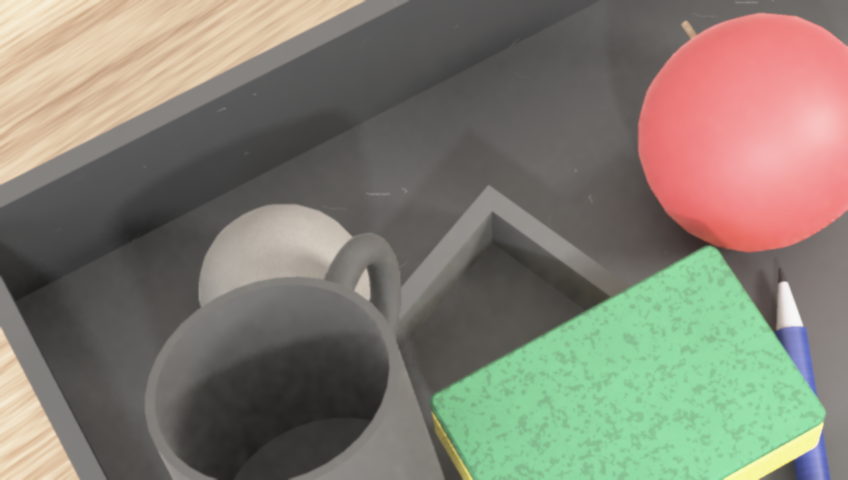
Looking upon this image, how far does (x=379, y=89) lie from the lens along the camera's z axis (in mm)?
798

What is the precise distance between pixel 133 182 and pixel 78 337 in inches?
2.47

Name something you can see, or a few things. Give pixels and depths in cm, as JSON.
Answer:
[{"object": "sponge", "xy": [638, 391], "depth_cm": 71.1}]

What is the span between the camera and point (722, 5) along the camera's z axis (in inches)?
32.60

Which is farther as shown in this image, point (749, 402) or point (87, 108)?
point (87, 108)

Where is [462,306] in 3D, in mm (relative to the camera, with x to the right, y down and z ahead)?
(13, 23, 784)

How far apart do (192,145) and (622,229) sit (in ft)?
0.502

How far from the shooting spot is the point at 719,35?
29.33 inches

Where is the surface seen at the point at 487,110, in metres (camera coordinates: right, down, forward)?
(0.023, -0.046, 0.815)

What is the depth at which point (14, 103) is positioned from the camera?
82.4 cm

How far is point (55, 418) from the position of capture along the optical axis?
70.0cm

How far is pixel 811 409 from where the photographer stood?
2.314 feet

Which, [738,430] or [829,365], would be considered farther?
[829,365]

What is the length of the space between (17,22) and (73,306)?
11.5 cm

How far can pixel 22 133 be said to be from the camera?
2.687 ft

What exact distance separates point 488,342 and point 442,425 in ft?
0.237

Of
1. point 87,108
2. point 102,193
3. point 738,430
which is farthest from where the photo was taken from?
point 87,108

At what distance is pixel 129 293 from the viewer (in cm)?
79.2
